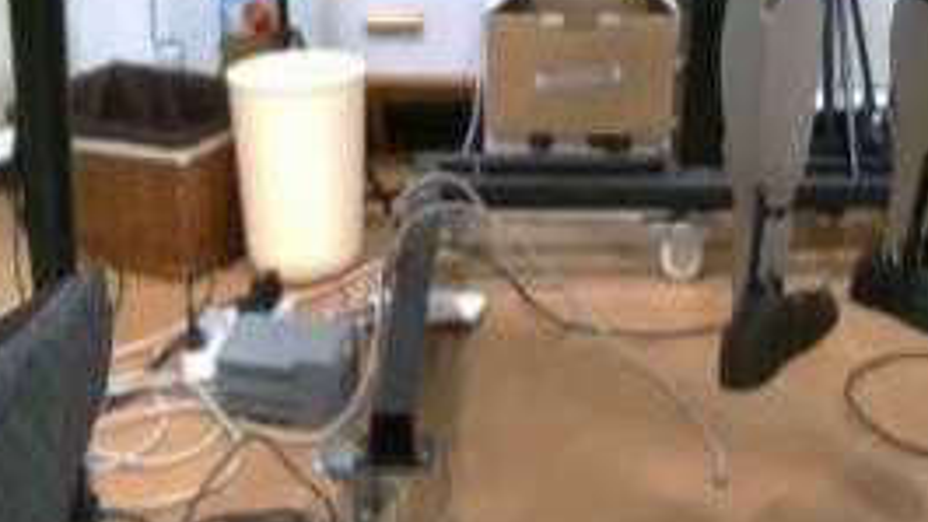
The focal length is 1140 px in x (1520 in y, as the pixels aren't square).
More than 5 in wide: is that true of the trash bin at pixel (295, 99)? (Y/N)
Y

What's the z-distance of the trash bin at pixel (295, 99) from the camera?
In camera coordinates, the trash bin at pixel (295, 99) has a depth of 1.911 m.

